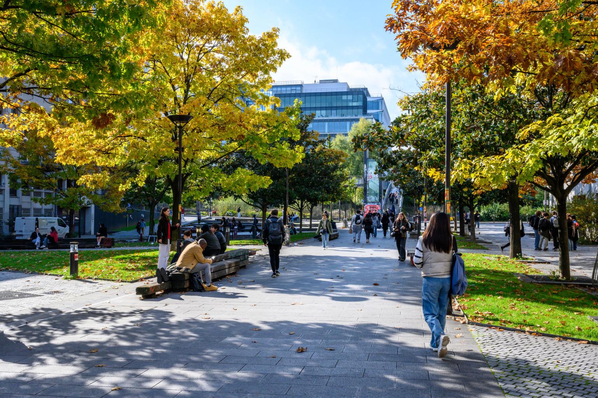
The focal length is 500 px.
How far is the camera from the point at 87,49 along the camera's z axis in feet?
30.5

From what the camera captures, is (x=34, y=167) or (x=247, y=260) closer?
(x=247, y=260)

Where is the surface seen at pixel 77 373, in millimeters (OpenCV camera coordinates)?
(-2420, 1910, 5457)

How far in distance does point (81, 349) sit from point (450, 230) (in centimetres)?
496

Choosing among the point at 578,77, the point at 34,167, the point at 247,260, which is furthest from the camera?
the point at 34,167

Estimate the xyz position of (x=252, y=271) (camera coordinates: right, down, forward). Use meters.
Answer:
(-1.38, 2.19, 14.98)

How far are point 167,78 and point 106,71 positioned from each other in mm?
7441

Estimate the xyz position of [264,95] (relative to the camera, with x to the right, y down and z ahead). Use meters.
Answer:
(-1.30, -3.86, 18.69)

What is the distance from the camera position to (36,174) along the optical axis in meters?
30.5

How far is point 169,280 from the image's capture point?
11.1 metres

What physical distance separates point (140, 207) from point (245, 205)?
16061mm

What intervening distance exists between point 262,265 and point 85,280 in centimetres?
556

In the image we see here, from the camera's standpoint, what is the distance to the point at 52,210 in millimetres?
42188

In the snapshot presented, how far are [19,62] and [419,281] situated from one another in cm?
1035

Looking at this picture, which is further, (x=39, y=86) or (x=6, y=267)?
(x=6, y=267)

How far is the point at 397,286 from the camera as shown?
38.4 feet

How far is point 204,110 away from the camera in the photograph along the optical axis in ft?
55.7

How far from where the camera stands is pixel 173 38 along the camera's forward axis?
17562 mm

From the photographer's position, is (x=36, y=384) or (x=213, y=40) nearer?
(x=36, y=384)

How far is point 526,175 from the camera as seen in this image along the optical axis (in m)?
11.2

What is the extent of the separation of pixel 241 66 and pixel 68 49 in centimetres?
923

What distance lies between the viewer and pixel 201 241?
43.5 feet

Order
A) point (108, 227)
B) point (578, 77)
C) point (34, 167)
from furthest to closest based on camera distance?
point (108, 227)
point (34, 167)
point (578, 77)
